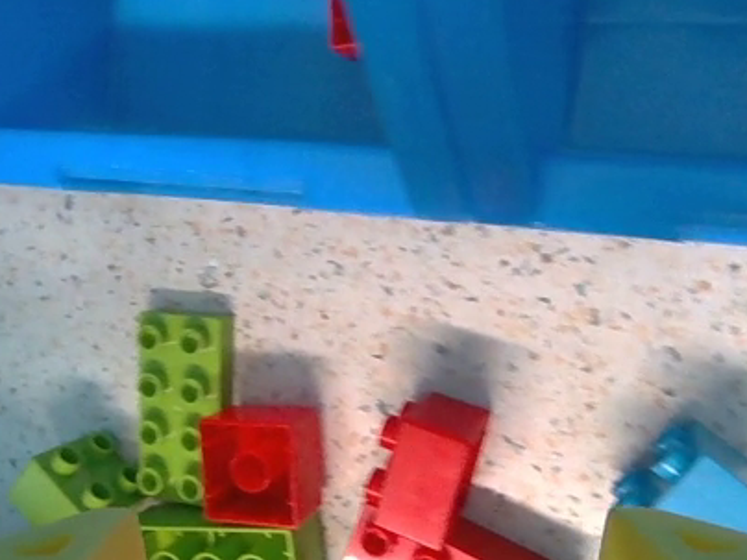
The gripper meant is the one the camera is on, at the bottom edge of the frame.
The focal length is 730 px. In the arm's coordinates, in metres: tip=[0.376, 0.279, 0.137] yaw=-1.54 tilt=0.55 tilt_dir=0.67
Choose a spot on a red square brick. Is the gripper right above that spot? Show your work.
Red square brick: pixel (261, 464)
Spot straight below the gripper: (517, 383)
Gap right in the picture ~ -0.073 m
Gap up in the picture ~ -0.025 m
Picture right, in the arm's axes = (cos(yaw), sin(yaw)) = (cos(-1.54), sin(-1.54)) = (0.031, -1.000)
Picture up, in the arm's axes = (-sin(yaw), cos(yaw)) = (1.000, 0.031)
Move = gap right * picture right + gap up * picture up = -0.073 * (0.031, -1.000) + (-0.025) * (1.000, 0.031) = (-0.027, 0.072) m
New position = tip + move = (0.376, 0.279) + (-0.027, 0.072) = (0.349, 0.351) m
Distance to move = sqrt((-0.027)**2 + 0.072**2) = 0.077 m
Lined up (within 0.02 m)? 0.077 >= 0.02, so no
